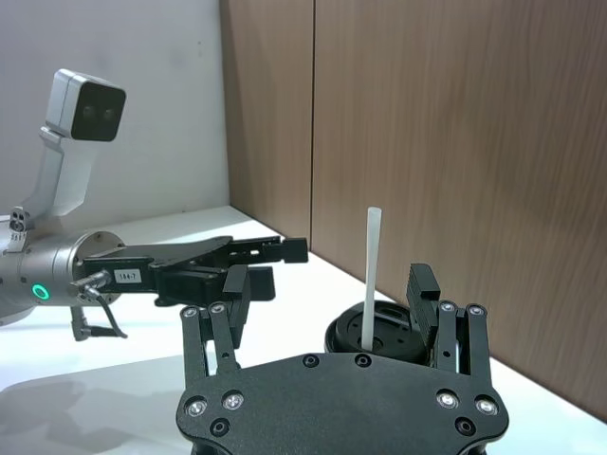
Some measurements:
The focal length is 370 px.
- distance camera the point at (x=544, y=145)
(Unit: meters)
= 0.341
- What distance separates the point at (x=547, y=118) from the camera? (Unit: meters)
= 0.336
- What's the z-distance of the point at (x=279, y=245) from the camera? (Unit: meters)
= 0.285
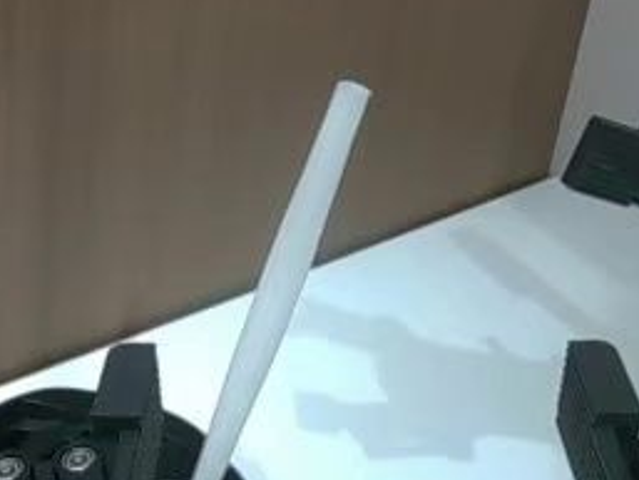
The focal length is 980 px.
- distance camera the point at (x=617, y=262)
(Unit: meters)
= 0.737
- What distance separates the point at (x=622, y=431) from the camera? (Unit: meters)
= 0.158
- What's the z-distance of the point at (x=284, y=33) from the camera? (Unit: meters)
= 0.524
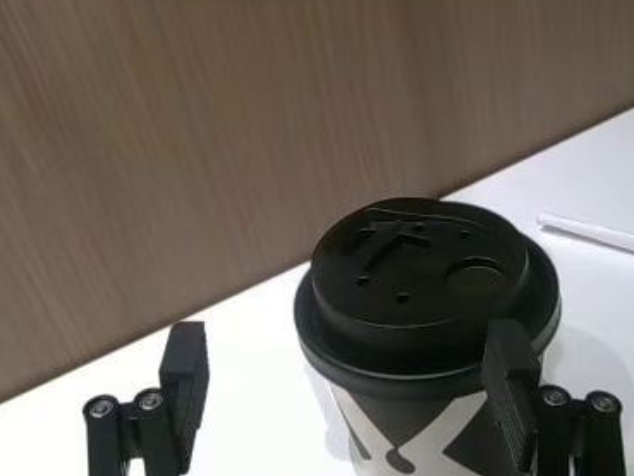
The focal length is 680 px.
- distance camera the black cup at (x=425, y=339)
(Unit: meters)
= 0.195
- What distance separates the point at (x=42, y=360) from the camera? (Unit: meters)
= 0.383
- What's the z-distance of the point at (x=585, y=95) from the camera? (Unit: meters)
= 0.484
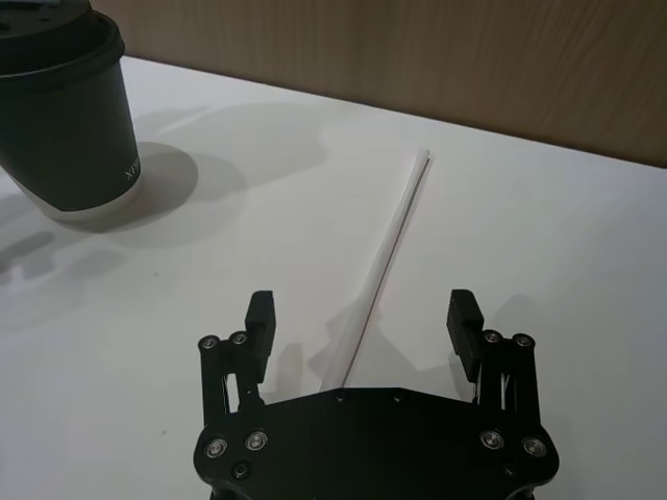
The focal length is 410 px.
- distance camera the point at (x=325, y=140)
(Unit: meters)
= 0.323
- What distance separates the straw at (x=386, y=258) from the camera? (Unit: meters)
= 0.250
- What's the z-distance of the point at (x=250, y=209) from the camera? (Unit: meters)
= 0.268
